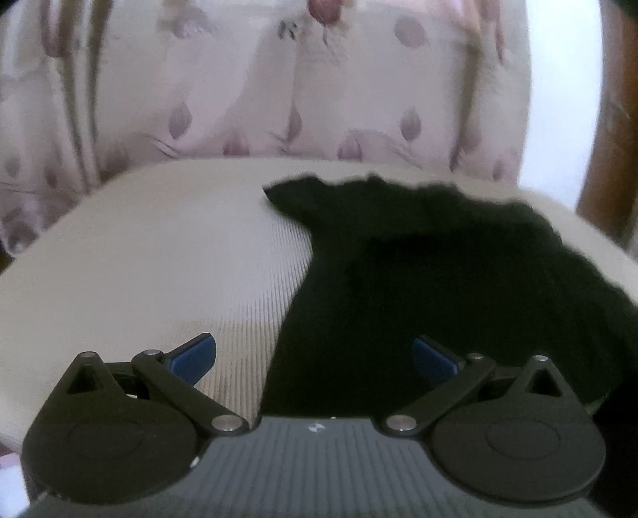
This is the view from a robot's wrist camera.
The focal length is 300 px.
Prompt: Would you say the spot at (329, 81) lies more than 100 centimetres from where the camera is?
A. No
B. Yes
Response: A. No

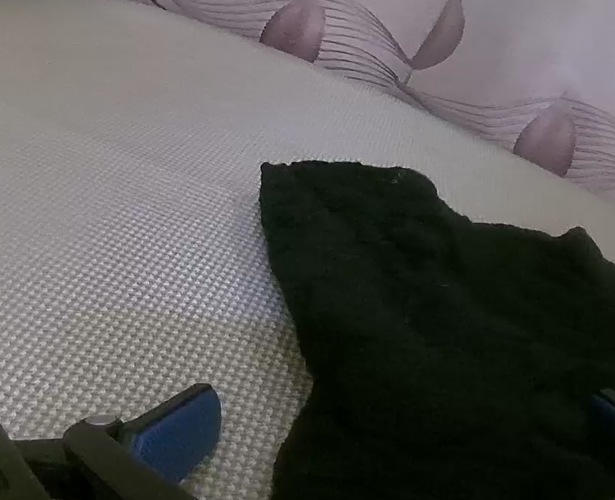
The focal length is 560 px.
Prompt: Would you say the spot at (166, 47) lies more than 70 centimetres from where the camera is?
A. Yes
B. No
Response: B. No

